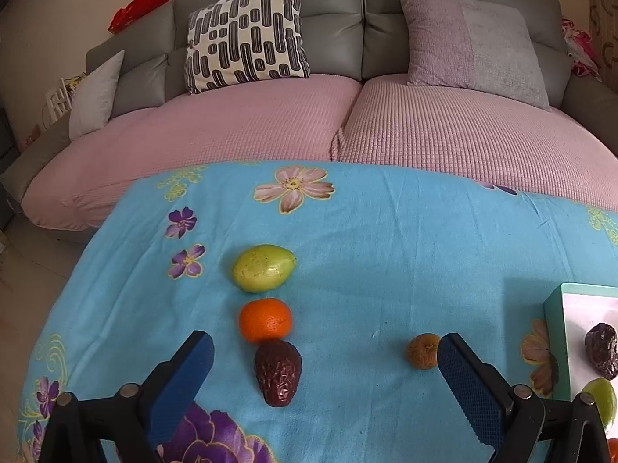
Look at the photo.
The breadth of the green fruit located at (264, 267) is about 2.0 inches.
From the grey sofa located at (328, 50) to the green fruit located at (264, 267) it is 30.8 inches.
Of the green fruit located at (264, 267) and the small brown fruit located at (423, 351), the one in front from the camera's view is the small brown fruit.
A string stretched from the small brown fruit located at (423, 351) to the dark date located at (278, 373) would measure 3.7 inches.
